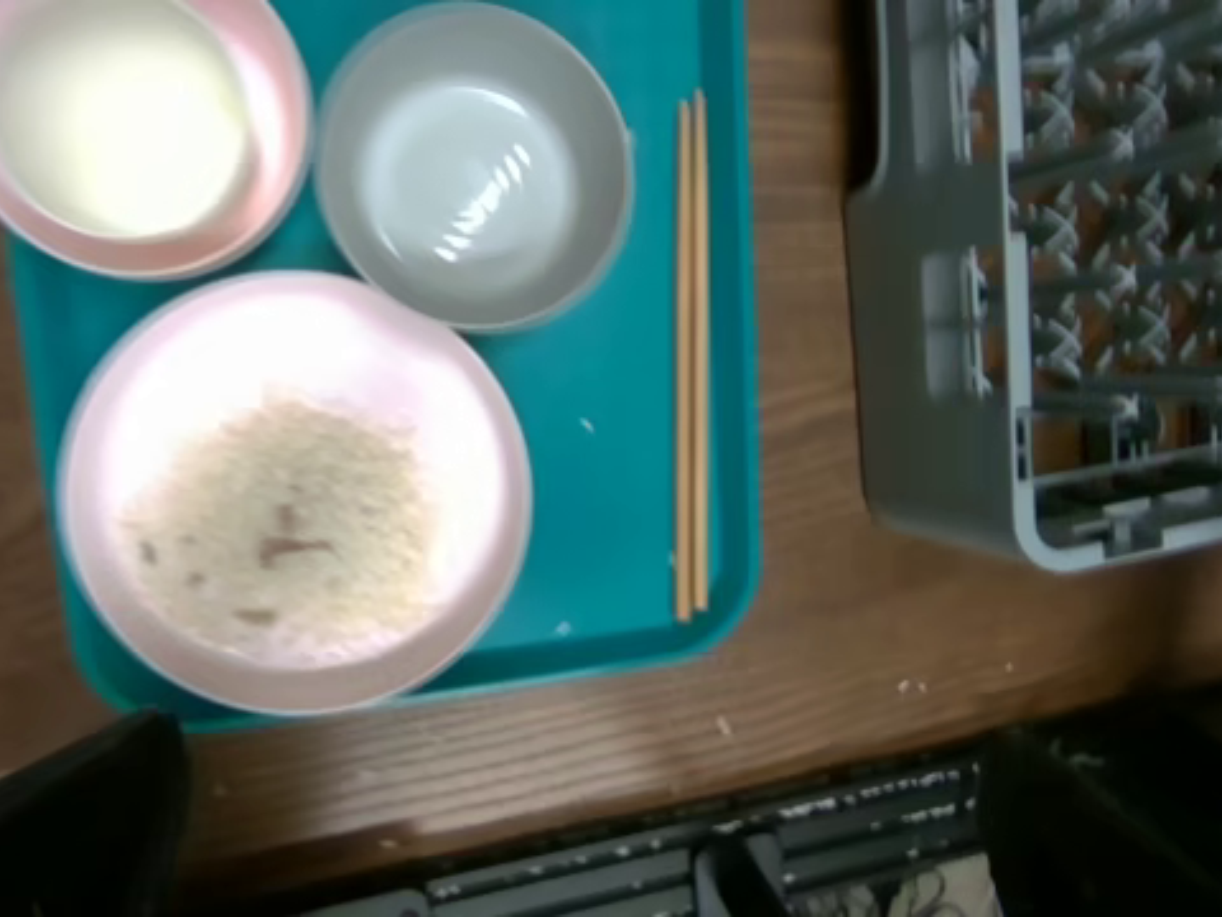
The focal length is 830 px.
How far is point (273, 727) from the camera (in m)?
0.376
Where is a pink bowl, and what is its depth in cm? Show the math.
Position in the image: (294, 332)
Edges: (90, 385), (499, 607)
Apparent span = sqrt((499 - 90)^2 + (607 - 385)^2) = 465 px
Real span ≈ 18.7 cm
Depth = focal length * real span / apparent span = 830 * 18.7 / 465 = 33.4 cm
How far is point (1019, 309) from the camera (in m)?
0.319
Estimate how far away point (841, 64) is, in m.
0.392
